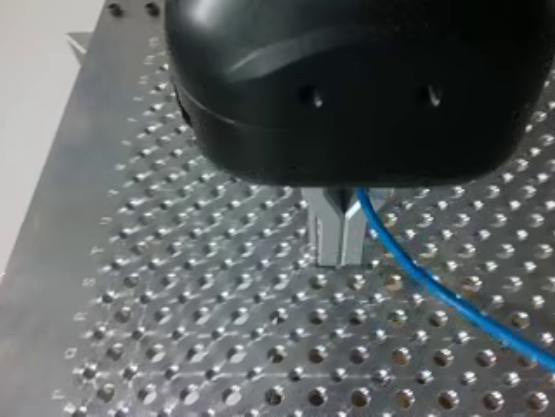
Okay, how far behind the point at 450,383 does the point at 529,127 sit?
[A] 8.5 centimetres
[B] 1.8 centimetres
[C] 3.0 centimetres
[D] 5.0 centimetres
[A]
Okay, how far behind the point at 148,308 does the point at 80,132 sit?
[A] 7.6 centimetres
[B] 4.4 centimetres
[A]
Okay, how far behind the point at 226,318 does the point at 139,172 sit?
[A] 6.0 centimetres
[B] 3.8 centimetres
[A]
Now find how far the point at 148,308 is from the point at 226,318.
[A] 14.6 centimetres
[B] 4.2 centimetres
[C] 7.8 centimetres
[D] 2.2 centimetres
[B]
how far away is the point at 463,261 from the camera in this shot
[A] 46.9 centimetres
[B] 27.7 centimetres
[B]
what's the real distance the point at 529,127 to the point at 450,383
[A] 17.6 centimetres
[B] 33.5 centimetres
[A]
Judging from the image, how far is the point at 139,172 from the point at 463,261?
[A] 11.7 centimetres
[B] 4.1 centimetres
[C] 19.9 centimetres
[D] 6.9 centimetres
[C]
